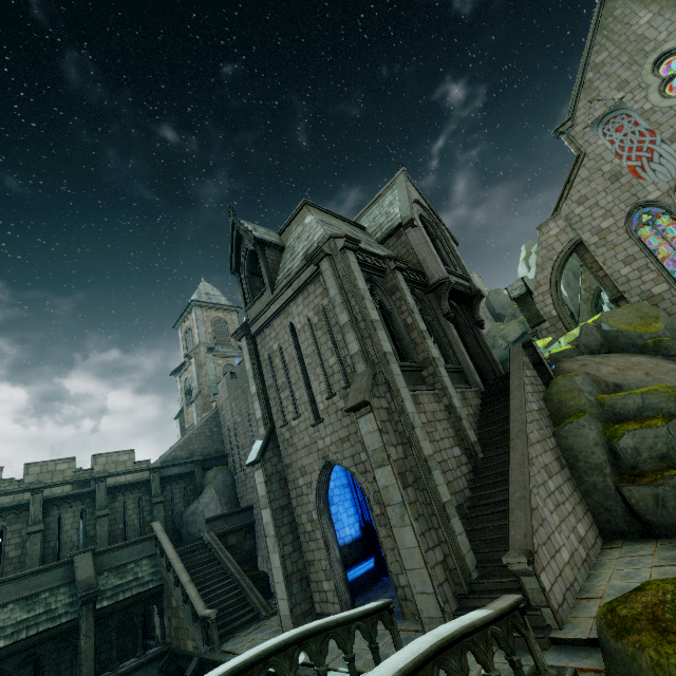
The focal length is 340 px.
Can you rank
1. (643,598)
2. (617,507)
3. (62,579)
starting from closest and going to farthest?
(643,598) < (617,507) < (62,579)

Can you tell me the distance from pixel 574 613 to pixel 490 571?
182 centimetres

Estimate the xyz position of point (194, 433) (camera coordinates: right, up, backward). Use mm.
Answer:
(-10586, -7070, -25000)

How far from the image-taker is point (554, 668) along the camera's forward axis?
559 cm

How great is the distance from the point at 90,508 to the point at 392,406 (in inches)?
768

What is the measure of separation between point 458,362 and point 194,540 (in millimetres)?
17402

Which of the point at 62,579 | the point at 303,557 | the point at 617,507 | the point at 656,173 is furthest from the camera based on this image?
the point at 656,173

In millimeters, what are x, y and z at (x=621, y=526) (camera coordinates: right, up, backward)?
(8541, -5678, -10180)

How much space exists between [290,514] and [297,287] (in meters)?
9.51

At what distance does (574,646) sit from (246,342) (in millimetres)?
14993

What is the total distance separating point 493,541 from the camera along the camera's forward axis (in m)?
9.20

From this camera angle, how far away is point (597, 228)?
66.0ft

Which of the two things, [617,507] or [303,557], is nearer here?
[617,507]

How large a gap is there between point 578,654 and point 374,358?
25.8 ft

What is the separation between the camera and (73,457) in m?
19.6

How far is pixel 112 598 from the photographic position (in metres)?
14.9

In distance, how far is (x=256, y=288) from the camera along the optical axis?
62.5ft

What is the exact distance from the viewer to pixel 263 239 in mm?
17578

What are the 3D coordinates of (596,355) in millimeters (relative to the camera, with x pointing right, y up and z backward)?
(11933, -805, -15617)

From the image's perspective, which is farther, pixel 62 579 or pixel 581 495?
pixel 62 579

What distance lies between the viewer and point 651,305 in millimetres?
16984

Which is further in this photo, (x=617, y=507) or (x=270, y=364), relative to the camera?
(x=270, y=364)

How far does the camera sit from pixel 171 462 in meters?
22.8
